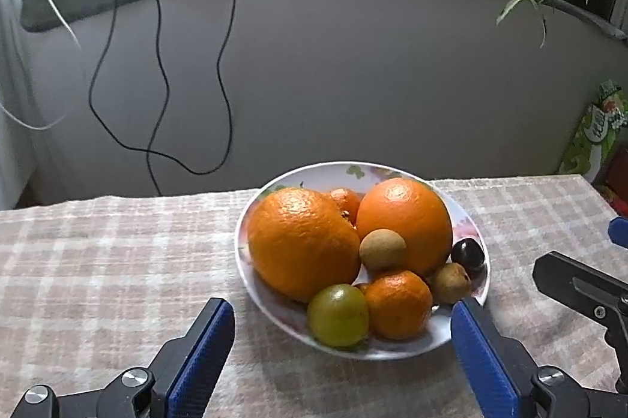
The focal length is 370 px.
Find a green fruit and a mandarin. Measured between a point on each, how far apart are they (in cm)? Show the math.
Green fruit: pixel (338, 314), depth ≈ 18.2 cm
Mandarin: pixel (398, 306), depth ≈ 19.1 cm
Difference across the image ≈ 3.2 cm
Depth difference = 19.1 - 18.2 = 0.9 cm
Total distance = sqrt(difference across the image^2 + depth difference^2) = sqrt(3.2^2 + 0.9^2) = 3.3 cm
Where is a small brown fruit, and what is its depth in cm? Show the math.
Position in the image: (381, 249)
Edge pixels: (359, 256), (406, 244)
Span in pixels = sqrt((406 - 359)^2 + (256 - 244)^2) = 49 px
Physical span ≈ 2.8 cm
Depth = focal length * physical span / span in pixels = 370 * 2.8 / 49 = 21.1 cm
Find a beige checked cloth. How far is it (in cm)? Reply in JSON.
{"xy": [51, 288], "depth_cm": 21.2}
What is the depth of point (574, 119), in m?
0.76
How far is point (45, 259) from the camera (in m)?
0.23
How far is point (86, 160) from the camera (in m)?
0.51
